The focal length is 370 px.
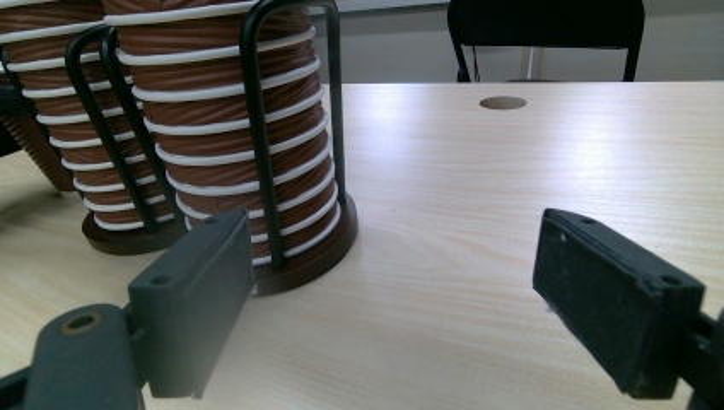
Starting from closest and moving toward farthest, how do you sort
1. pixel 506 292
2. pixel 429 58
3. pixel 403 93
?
pixel 506 292, pixel 403 93, pixel 429 58

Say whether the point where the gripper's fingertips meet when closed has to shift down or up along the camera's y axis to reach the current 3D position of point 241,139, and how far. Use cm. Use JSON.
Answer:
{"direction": "up", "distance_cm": 3.4}

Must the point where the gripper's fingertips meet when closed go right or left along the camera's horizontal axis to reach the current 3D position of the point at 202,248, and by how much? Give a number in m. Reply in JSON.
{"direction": "left", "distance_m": 0.042}

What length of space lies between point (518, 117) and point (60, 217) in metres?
0.413

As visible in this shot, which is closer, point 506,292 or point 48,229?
point 506,292

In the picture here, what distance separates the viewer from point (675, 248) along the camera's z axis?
0.613ft

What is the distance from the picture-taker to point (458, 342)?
0.155 meters

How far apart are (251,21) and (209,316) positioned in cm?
10.6

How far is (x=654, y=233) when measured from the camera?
0.199 meters

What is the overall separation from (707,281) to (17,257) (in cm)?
40.0

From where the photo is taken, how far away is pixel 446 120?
38.0 cm

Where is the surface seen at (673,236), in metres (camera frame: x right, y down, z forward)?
(0.166, 0.017, 0.195)

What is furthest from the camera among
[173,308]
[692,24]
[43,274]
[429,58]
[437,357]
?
[429,58]

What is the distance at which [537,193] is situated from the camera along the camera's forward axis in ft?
0.806

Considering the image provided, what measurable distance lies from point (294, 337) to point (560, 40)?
965mm

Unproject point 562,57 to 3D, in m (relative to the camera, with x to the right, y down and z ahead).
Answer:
(0.740, -0.541, 1.355)

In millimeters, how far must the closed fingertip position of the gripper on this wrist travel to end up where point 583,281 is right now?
52

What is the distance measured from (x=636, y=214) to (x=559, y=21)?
2.631ft

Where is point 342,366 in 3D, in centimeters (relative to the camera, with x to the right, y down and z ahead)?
(-0.8, 6.6, 15.1)

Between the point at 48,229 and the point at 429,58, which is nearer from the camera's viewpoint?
the point at 48,229

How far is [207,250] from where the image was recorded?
0.078 meters

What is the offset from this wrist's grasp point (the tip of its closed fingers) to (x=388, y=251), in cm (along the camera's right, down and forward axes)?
(0.7, 2.0, 9.9)

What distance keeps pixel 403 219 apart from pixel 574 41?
2.808ft

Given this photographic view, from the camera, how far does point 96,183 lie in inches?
8.66

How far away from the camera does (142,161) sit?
22.0cm

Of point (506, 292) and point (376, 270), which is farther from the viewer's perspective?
point (376, 270)

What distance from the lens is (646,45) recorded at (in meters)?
1.238
